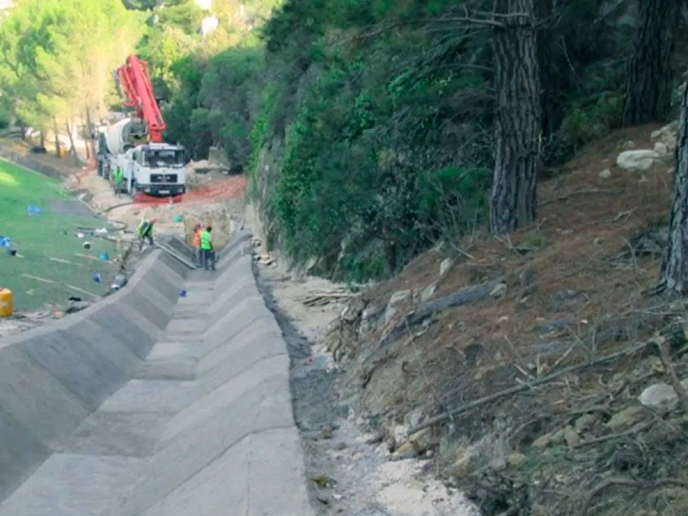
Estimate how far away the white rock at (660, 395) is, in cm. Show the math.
Edges: (638, 397), (679, 398)
Actual size ≈ 27.2 cm
Size in the image = sqrt((679 - 638)^2 + (398 - 397)^2) = 41 px
Focal length ≈ 980 px
Depth = focal length * actual size / size in the image = 980 * 27.2 / 41 = 650.1 cm
